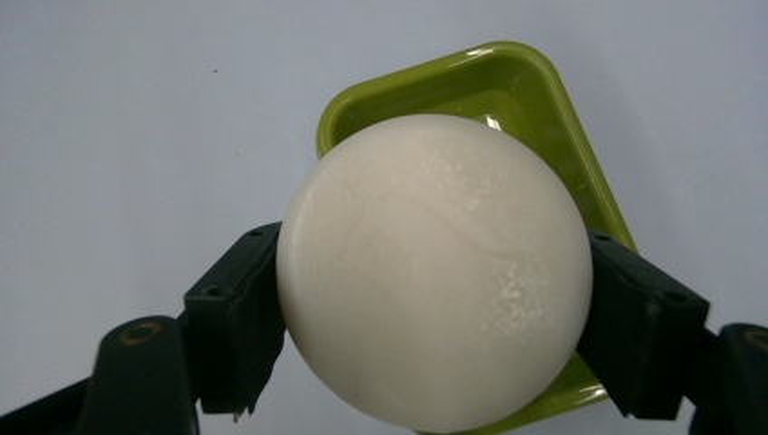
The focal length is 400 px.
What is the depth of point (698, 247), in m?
0.16
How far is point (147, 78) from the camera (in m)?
0.20
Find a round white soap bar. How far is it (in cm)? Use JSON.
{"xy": [435, 263], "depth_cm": 7.0}
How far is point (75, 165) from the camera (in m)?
0.19
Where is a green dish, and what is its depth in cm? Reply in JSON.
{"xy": [495, 86], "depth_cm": 15.9}
